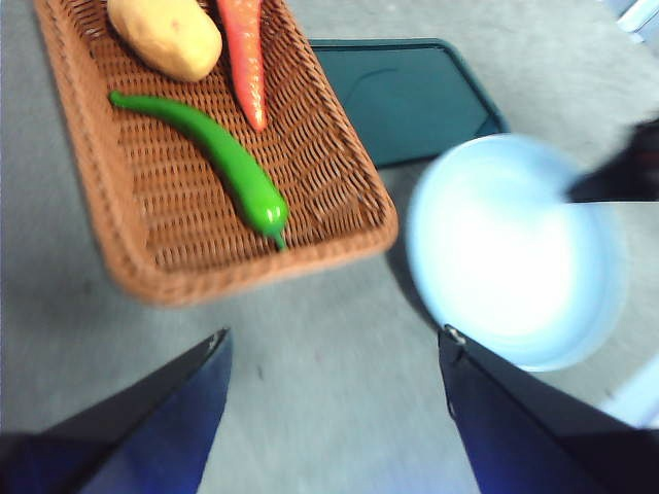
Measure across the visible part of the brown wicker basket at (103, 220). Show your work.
Actual span ~ 19.4 cm
Edges: (76, 162), (334, 93)
Span in pixels = sqrt((334 - 76)**2 + (162 - 93)**2) = 267 px
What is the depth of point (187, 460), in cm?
9.8
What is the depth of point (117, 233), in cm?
25.3
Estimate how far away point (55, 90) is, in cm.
35.1
